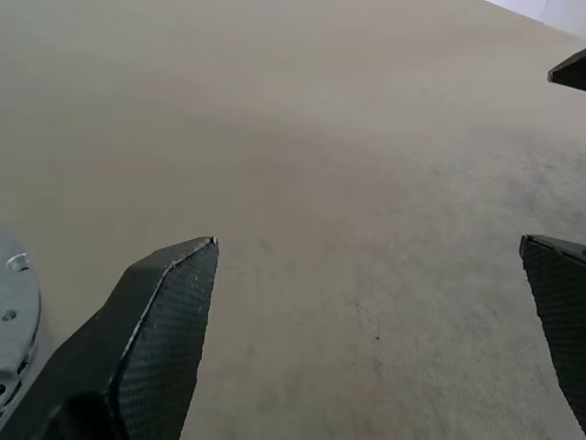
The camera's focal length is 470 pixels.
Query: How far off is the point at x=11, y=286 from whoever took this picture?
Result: Close to 13.6 cm.
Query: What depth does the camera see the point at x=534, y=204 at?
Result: 24.4 cm.
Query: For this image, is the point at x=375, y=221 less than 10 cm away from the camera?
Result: Nope
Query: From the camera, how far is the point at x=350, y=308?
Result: Its depth is about 17.0 cm.
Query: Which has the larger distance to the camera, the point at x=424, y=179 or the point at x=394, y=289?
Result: The point at x=424, y=179 is deeper.
